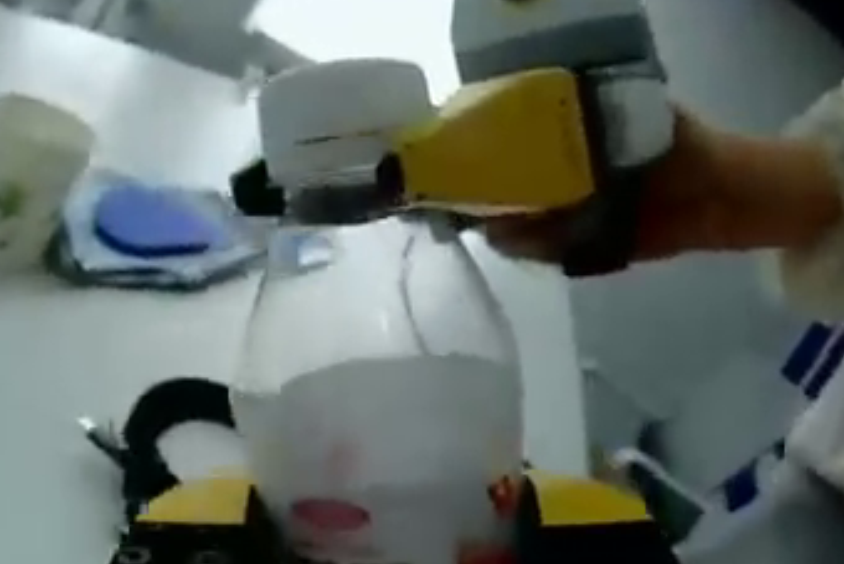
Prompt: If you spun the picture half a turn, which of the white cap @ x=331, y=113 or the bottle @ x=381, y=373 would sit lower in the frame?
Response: the white cap

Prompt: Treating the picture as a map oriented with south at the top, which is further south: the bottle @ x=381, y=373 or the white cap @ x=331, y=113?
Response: the white cap

